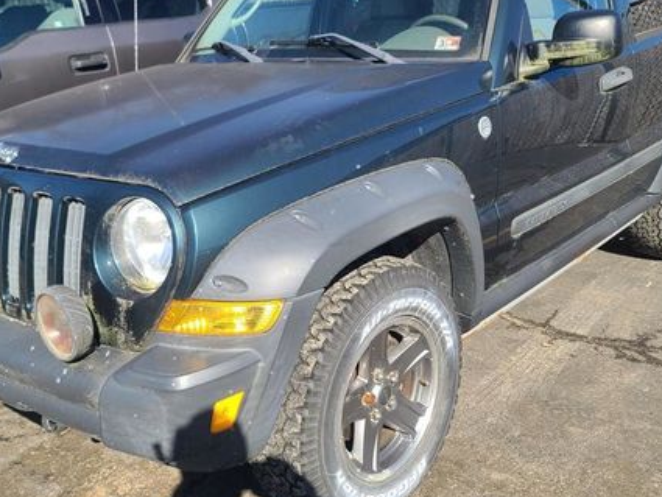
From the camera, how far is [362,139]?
2.43 m

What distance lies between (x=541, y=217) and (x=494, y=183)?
1.38 ft

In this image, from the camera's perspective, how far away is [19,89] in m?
4.44

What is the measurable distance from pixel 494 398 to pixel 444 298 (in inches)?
34.2

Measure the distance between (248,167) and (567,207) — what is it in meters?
1.78

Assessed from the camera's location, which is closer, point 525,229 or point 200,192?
point 200,192

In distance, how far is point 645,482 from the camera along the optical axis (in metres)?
2.78

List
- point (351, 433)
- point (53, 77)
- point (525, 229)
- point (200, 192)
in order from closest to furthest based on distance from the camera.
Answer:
point (200, 192) < point (351, 433) < point (525, 229) < point (53, 77)

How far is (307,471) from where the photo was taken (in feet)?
7.46

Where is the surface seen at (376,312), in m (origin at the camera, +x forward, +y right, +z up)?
(2.37, 0.13, -0.19)

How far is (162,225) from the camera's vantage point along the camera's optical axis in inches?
82.7

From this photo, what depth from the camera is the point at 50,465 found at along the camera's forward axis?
2.94 m

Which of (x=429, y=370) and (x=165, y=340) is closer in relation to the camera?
(x=165, y=340)

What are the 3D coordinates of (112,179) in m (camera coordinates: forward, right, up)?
(2.15, -0.61, 0.19)

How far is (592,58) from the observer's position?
302 centimetres

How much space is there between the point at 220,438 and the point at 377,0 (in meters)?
2.05

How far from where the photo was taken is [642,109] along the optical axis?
3950 millimetres

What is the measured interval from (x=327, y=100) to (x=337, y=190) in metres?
0.39

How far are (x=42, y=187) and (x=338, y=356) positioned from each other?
1.01m

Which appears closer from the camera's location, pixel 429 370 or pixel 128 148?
pixel 128 148

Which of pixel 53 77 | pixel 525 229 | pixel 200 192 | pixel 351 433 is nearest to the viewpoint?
pixel 200 192

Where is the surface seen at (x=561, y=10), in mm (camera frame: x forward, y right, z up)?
(3434, 999, 1035)

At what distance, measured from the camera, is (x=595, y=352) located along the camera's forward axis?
148 inches
